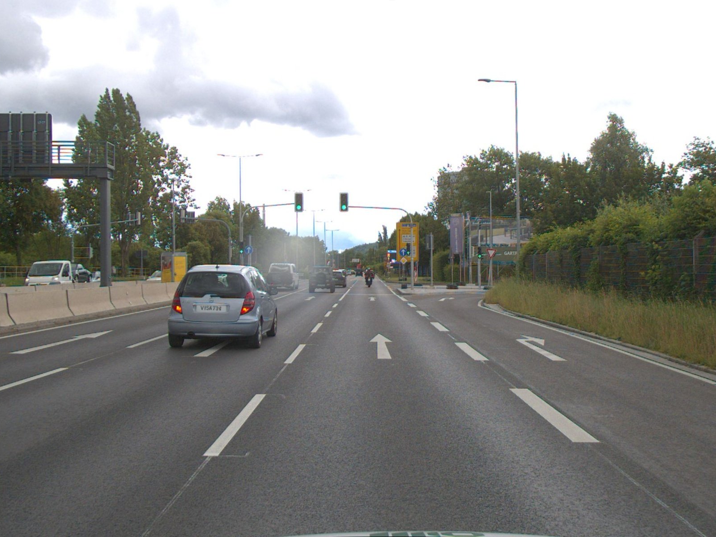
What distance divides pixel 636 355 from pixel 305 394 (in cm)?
724

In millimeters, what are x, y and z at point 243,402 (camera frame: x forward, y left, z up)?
(8406, 1314, -1479)

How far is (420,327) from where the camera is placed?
19863mm

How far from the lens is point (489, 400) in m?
8.62

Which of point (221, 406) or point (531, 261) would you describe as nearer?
point (221, 406)

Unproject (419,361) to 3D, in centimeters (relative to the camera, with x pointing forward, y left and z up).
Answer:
(1248, -107, -154)

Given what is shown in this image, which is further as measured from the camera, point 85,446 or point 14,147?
point 14,147

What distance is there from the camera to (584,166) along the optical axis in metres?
75.1

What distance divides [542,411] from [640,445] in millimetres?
1638

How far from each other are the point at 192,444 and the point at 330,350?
305 inches

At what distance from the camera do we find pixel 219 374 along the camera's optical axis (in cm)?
1078

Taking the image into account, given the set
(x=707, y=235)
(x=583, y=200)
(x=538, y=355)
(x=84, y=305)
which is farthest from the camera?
(x=583, y=200)

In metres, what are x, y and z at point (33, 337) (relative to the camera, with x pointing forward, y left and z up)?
(16.12, 7.07, -1.44)

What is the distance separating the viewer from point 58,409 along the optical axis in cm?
790

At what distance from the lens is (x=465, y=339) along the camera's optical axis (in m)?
16.3

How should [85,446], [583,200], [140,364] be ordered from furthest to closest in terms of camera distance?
[583,200] → [140,364] → [85,446]

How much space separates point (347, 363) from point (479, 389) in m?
3.18

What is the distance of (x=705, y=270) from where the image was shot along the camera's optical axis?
17947 millimetres

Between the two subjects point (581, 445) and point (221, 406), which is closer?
point (581, 445)

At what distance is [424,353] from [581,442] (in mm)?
7061

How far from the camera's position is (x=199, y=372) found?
11079mm

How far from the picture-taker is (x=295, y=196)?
51.7 meters

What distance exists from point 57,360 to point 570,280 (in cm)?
2161
